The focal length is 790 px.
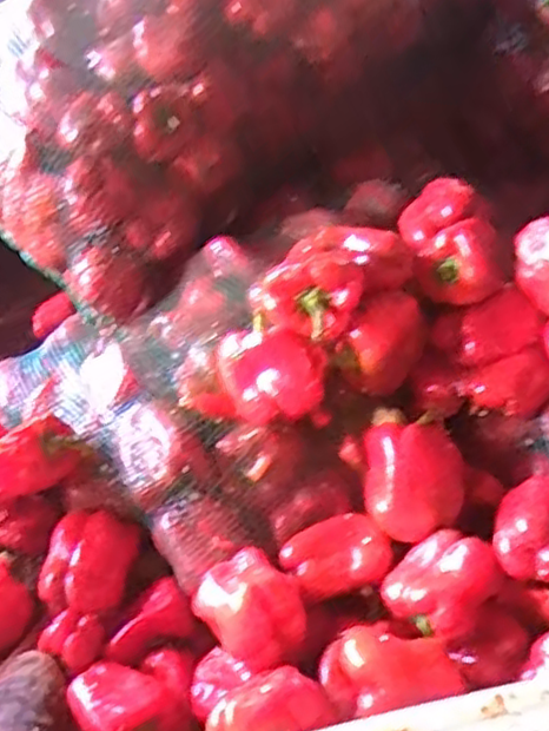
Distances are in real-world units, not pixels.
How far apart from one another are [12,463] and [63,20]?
0.56 metres

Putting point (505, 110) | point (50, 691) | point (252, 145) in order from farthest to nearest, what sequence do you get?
1. point (505, 110)
2. point (252, 145)
3. point (50, 691)

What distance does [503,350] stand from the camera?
878 millimetres

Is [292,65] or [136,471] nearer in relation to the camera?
[136,471]

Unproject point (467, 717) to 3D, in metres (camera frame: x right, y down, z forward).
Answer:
(0.117, 0.214, 0.500)

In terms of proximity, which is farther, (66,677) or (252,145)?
(252,145)

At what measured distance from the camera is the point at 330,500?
0.82 metres

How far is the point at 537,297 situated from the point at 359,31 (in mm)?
511

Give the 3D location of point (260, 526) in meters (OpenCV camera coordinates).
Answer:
(-0.014, 0.162, 0.806)

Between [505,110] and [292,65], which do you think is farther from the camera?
[505,110]

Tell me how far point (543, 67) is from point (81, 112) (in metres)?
0.70

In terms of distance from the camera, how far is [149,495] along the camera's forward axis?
80.4cm

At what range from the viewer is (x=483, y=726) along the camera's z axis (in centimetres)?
51.1

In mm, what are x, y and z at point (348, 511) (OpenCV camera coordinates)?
(74, 148, 820)

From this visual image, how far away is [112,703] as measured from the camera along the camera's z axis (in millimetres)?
725

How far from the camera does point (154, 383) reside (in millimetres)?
871

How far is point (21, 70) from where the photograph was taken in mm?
937

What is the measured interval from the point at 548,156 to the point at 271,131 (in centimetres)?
51.5

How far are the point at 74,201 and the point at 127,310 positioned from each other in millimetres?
152

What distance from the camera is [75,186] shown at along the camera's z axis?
925 millimetres

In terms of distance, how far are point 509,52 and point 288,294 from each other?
2.271 ft

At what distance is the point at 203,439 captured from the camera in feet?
2.63

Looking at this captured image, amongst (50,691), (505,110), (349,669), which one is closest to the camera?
(349,669)
